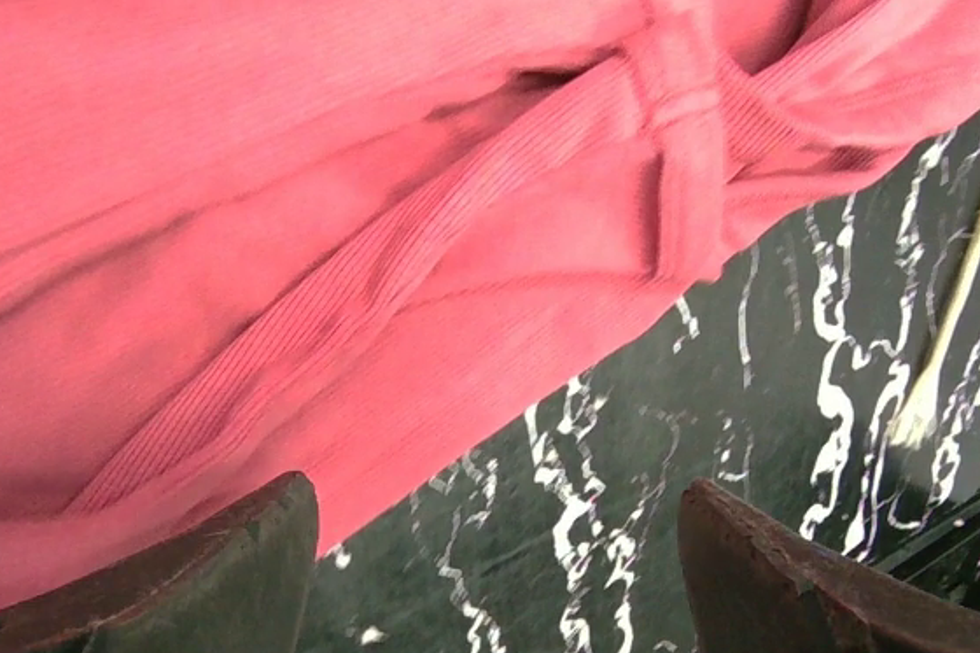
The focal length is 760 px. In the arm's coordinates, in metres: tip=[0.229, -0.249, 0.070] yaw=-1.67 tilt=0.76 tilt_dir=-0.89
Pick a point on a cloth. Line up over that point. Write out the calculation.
Cloth: pixel (223, 224)
Spot straight below the gripper: (390, 414)
Gap right in the picture ~ -0.033 m
Gap up in the picture ~ 0.048 m
Picture right, in the arm's axes = (cos(yaw), sin(yaw)) = (cos(-1.67), sin(-1.67)) = (-0.099, -0.995)
Picture up, in the arm's axes = (-sin(yaw), cos(yaw)) = (0.995, -0.099)
Move = gap right * picture right + gap up * picture up = -0.033 * (-0.099, -0.995) + 0.048 * (0.995, -0.099) = (0.051, 0.028) m
New position = tip + move = (0.229, -0.249) + (0.051, 0.028) = (0.280, -0.221) m
Distance to move = sqrt(0.051**2 + 0.028**2) = 0.058 m
Lined up before moving (within 0.02 m)? 0.058 >= 0.02, so no
